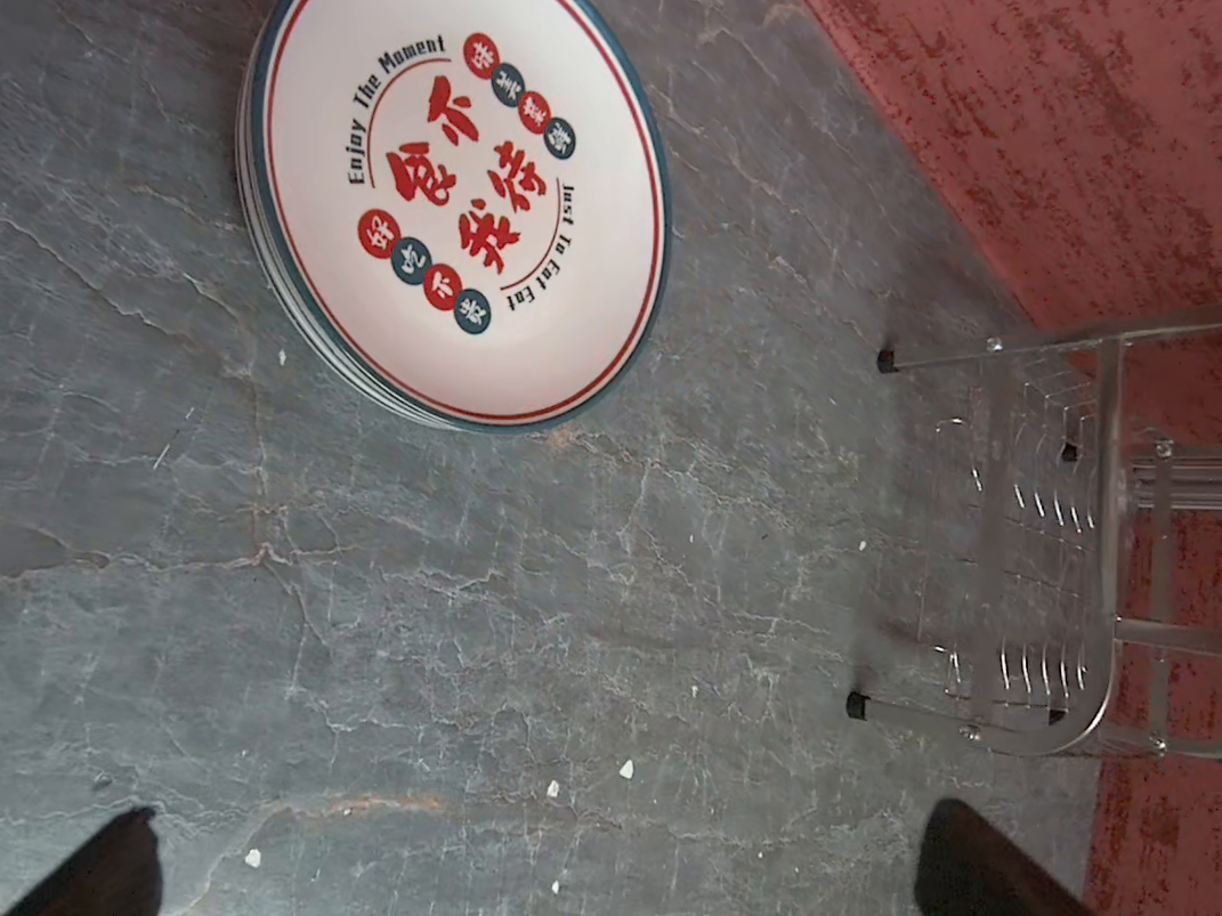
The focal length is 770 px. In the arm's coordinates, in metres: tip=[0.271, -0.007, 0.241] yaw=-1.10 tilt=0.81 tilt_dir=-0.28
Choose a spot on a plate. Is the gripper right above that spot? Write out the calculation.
Plate: at (453, 184)
Spot straight below the gripper: (172, 604)
Error right in the picture ≈ 0.097 m
Error up in the picture ≈ 0.160 m
Picture right, in the arm's axes = (cos(yaw), sin(yaw)) = (cos(-1.10), sin(-1.10)) = (0.454, -0.891)
Picture up, in the arm's axes = (-sin(yaw), cos(yaw)) = (0.891, 0.454)
Move = error right * picture right + error up * picture up = 0.097 * (0.454, -0.891) + 0.160 * (0.891, 0.454) = (0.187, -0.014) m
Target = tip + move = (0.271, -0.007) + (0.187, -0.014) = (0.458, -0.021) m
Length of the move = sqrt(0.187^2 + (-0.014)^2) = 0.188 m
Lined up (within 0.02 m)? 0.188 >= 0.02, so no
